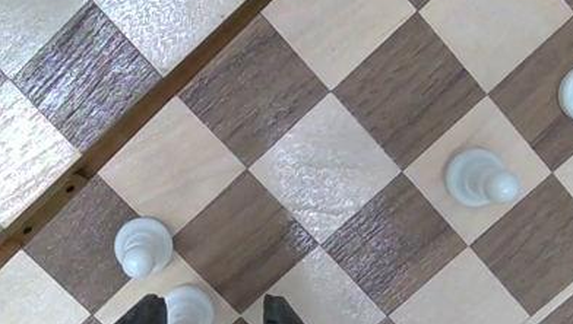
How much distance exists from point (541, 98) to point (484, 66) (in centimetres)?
1.8

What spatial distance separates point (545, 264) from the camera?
0.184 metres

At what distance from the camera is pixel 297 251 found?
177mm

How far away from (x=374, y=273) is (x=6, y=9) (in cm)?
12.3

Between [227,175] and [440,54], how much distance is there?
0.065 metres

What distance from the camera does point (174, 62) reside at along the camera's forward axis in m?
0.168

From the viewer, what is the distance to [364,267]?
17.9cm

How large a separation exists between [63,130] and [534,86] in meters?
0.128

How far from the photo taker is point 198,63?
170mm

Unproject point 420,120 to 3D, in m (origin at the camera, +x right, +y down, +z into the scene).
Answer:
(0.036, -0.011, 0.176)

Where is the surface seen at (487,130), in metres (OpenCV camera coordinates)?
(0.054, -0.008, 0.178)

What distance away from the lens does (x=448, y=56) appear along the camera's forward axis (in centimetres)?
17.5

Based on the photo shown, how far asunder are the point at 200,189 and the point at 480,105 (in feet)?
0.260

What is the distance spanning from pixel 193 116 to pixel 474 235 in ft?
0.281

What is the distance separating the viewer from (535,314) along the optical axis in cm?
18.6

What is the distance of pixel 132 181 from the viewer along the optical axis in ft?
0.558

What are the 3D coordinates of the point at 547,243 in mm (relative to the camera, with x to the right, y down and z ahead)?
(74, 24, 183)

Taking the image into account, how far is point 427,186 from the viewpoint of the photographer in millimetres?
178
